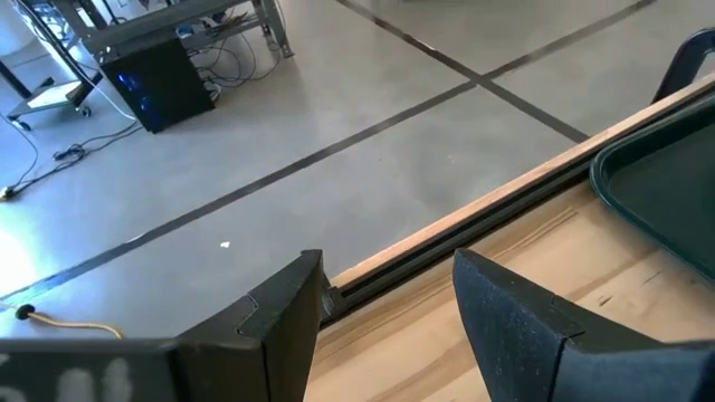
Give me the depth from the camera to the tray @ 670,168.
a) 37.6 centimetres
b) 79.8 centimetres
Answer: a)
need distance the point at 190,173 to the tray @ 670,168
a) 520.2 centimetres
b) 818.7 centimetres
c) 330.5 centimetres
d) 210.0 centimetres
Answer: d)
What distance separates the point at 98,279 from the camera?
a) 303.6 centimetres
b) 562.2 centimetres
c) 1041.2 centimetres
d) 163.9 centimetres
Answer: d)
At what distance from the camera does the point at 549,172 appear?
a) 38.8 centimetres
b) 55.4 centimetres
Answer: a)
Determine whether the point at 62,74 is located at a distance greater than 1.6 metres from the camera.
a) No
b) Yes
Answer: b)
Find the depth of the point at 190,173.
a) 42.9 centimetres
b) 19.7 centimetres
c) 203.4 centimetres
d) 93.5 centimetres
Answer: c)
